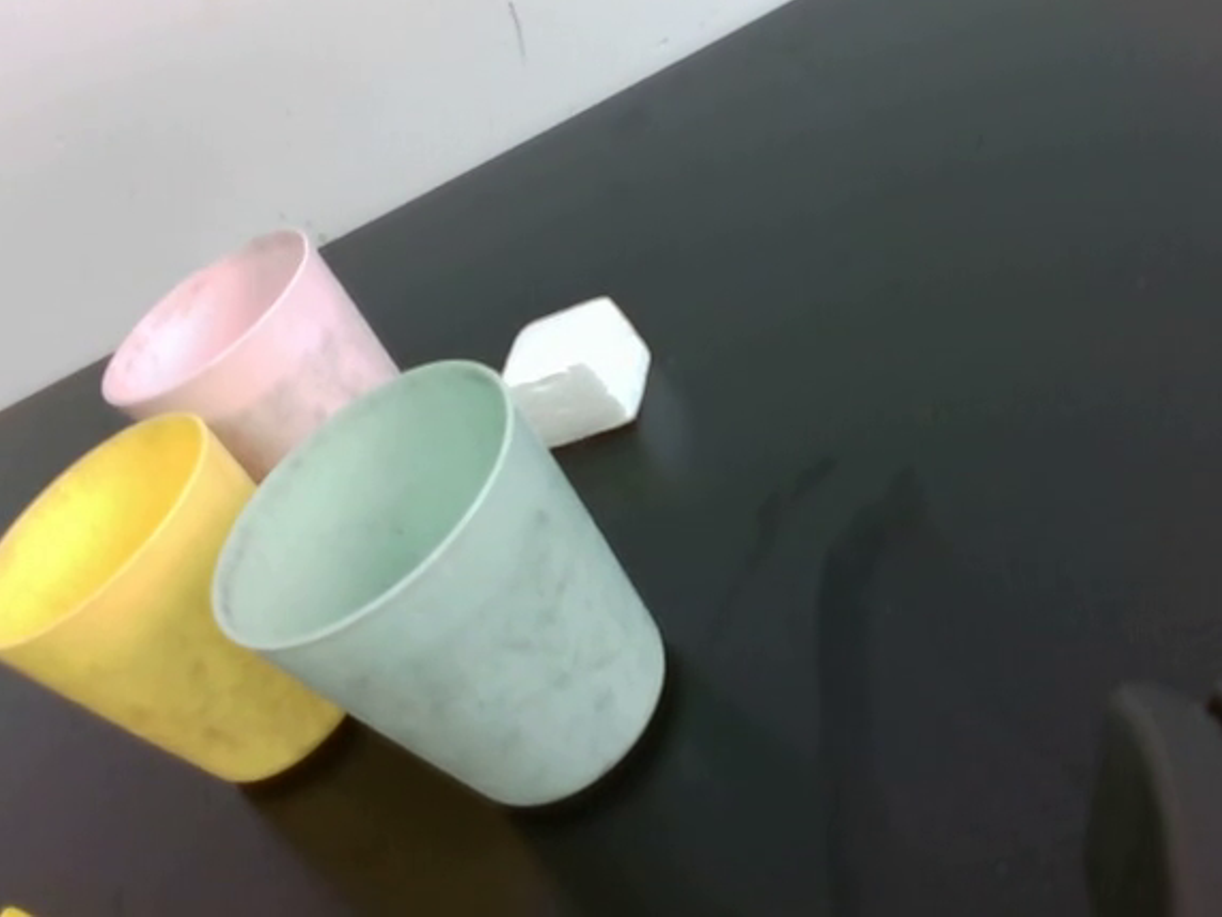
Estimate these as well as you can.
Suppose the robot picks up the pink cup at [259, 345], then the green cup at [488, 659]. Which way does its hand move between the picks, left or right?
Right.

Would a gripper nudging the pink cup at [259, 345] straight to the image's vertical midline push it left or right?
Right.

Would the green cup at [488, 659] have a bigger row number than the pink cup at [259, 345] in an image array where row 0 is the top?
Yes.

Rotate this image 180 degrees: would the pink cup at [259, 345] then appear lower than the green cup at [488, 659]?
Yes.

